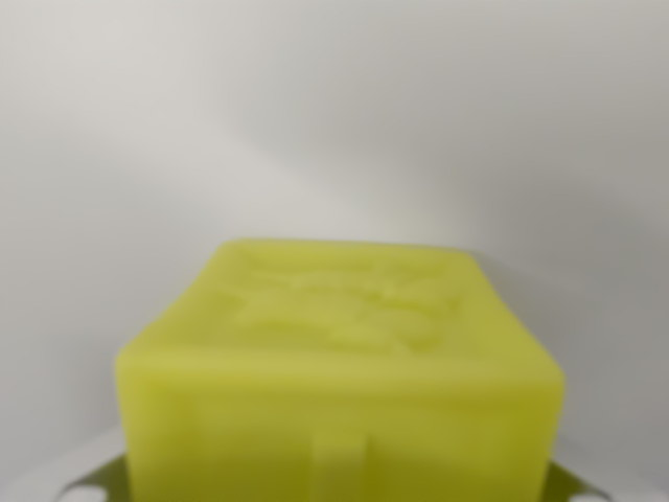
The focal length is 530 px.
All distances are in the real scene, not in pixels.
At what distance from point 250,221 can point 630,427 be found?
101mm

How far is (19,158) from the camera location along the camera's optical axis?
11.1cm

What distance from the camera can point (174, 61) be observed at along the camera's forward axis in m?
0.106

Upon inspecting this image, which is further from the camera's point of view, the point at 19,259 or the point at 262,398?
the point at 19,259

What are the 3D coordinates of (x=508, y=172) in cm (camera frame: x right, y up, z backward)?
(3.5, 1.7, -11.1)

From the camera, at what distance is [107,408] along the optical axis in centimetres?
12.6

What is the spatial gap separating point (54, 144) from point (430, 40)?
79 millimetres

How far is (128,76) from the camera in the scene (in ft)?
0.351

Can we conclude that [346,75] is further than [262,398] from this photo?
Yes

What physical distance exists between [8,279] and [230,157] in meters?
0.057

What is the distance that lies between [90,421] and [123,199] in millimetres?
55

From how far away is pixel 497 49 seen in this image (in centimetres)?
10.5

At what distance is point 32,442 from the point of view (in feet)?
0.422

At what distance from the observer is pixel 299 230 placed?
0.376 feet

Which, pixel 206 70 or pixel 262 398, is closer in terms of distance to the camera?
pixel 262 398

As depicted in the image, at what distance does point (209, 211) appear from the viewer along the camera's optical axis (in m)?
0.114

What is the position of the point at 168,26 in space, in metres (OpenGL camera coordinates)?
(-0.034, 0.044, -0.104)

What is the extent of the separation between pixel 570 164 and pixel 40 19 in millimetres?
110

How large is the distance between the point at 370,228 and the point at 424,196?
0.044 ft

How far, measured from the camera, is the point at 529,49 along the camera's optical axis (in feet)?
0.343

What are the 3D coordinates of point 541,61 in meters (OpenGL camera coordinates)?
(0.039, 0.038, -0.105)
